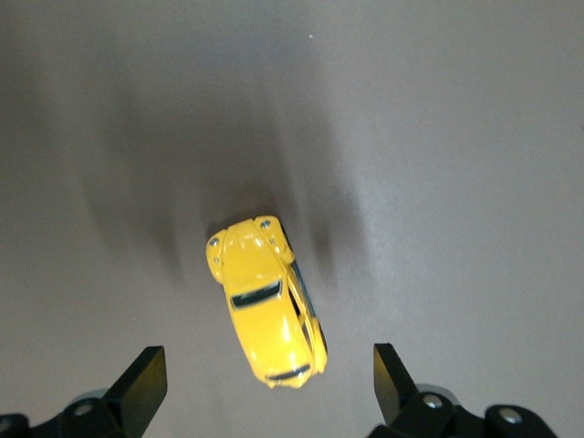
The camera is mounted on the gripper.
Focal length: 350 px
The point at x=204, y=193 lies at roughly 21.0 centimeters from the camera.
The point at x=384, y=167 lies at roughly 20.4 centimeters from the camera.
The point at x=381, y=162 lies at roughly 20.4 centimeters from the camera.
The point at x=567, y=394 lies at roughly 22.4 centimeters from the camera.
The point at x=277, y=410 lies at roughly 23.1 centimeters from the camera.
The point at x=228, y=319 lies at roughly 22.2 centimeters from the camera.
